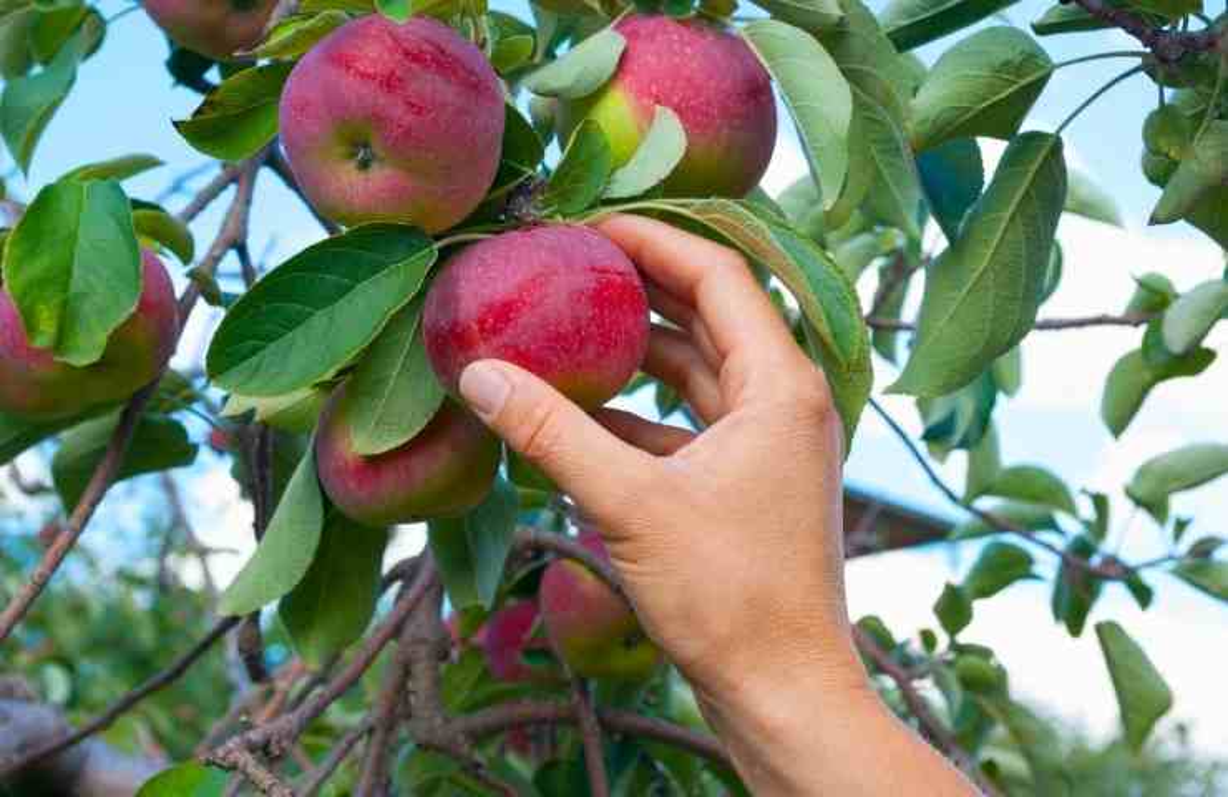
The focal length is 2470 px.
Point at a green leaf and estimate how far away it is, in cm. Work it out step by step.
Position in the image: (991, 269)
Endpoints: (931, 392), (1054, 136)
Span in pixels = sqrt((1054 - 931)^2 + (392 - 136)^2) = 284 px
True span: about 9.5 cm
Depth = focal length * true span / span in pixels = 2470 * 9.5 / 284 = 82.6 cm
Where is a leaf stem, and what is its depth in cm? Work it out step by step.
Position in the image: (1099, 95)
Endpoints: (1056, 132), (1140, 65)
Span in pixels = sqrt((1140 - 1056)^2 + (132 - 65)^2) = 107 px
True span: about 3.6 cm
Depth = focal length * true span / span in pixels = 2470 * 3.6 / 107 = 83.1 cm
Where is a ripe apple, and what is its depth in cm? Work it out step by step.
Position in the image: (394, 123)
Endpoints: (281, 102), (500, 143)
Span in pixels = sqrt((500 - 281)^2 + (143 - 102)^2) = 223 px
True span: about 6.5 cm
Depth = focal length * true span / span in pixels = 2470 * 6.5 / 223 = 72.0 cm
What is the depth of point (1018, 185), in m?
0.836
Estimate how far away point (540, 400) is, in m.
0.691
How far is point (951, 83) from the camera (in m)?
0.808
